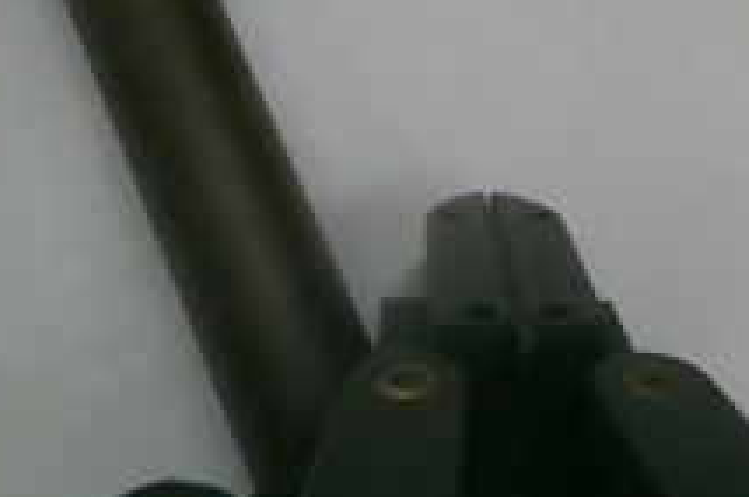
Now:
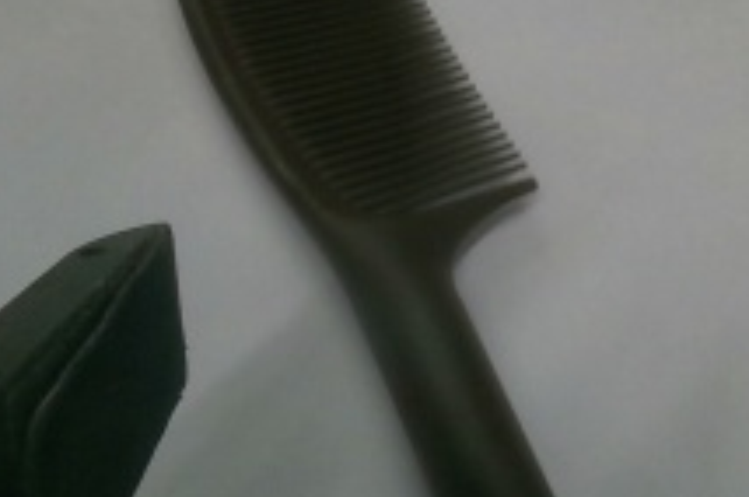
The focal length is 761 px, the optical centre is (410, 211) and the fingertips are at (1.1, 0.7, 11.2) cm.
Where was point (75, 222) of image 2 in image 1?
out of view
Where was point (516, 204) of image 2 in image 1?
out of view
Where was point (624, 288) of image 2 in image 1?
out of view
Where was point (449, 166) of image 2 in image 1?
out of view
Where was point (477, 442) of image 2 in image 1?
[187, 85]
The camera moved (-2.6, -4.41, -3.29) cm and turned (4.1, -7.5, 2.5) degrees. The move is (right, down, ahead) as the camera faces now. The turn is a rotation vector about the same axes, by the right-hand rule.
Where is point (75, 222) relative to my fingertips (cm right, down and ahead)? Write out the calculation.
In image 1: out of view, so can't triangulate
Depth ~ 14.2 cm
Right of the camera = (x - centre x) * depth / focal length = (75 - 410) * 14.2 / 761 = -6.3 cm
Down from the camera = (y - centre y) * depth / focal length = (222 - 211) * 14.2 / 761 = 0.2 cm
From the fingertips = (right, down, depth) - fingertips = (-6.3, 0.2, 14.2) - (1.1, 0.7, 11.2) = (-7.4, -0.5, 3.0) cm
Is that point where the fingertips would close? no
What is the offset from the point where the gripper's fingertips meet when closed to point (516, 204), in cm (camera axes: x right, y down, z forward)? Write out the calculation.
In image 1: out of view, so can't triangulate
Depth ~ 15.9 cm
Right of the camera = (x - centre x) * depth / focal length = (516 - 410) * 15.9 / 761 = 2.2 cm
Down from the camera = (y - centre y) * depth / focal length = (204 - 211) * 15.9 / 761 = -0.1 cm
From the fingertips = (right, down, depth) - fingertips = (2.2, -0.1, 15.9) - (1.1, 0.7, 11.2) = (1.1, -0.8, 4.7) cm
Is that point where the fingertips would close? no
